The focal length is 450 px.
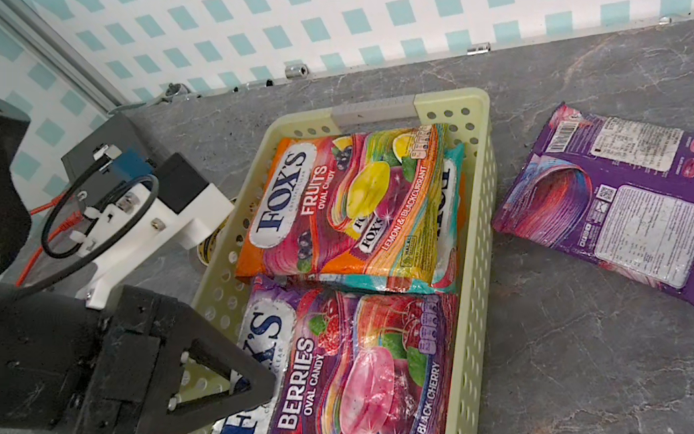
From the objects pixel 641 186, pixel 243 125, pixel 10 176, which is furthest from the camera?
pixel 243 125

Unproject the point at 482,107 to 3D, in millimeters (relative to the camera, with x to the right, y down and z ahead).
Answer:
(109, -81, 343)

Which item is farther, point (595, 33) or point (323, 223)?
point (595, 33)

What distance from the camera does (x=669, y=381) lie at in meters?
0.250

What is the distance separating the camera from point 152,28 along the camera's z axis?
2.298ft

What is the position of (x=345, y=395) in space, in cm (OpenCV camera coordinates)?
(0.2, 11.0, 30.4)

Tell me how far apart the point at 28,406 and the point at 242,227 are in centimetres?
19.4

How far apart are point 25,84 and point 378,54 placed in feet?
1.713

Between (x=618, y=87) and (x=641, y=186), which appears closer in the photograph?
(x=641, y=186)

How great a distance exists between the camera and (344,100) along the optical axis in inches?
22.12

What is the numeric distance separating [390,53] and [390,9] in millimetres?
61

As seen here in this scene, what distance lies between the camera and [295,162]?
40.1 cm

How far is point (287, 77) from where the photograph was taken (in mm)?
666

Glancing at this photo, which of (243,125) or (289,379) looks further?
(243,125)

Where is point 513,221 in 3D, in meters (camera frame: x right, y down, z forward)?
(0.137, 0.003, 0.346)

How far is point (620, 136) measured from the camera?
331mm

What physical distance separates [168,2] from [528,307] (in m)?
0.593

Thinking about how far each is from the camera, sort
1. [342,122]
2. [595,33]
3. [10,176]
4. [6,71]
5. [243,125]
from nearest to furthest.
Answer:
1. [10,176]
2. [342,122]
3. [595,33]
4. [243,125]
5. [6,71]

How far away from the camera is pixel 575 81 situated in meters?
0.413

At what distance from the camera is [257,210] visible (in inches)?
16.29

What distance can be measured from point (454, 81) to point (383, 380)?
329mm

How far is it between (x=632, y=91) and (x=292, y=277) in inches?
13.45

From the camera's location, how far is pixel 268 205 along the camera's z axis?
0.385 meters
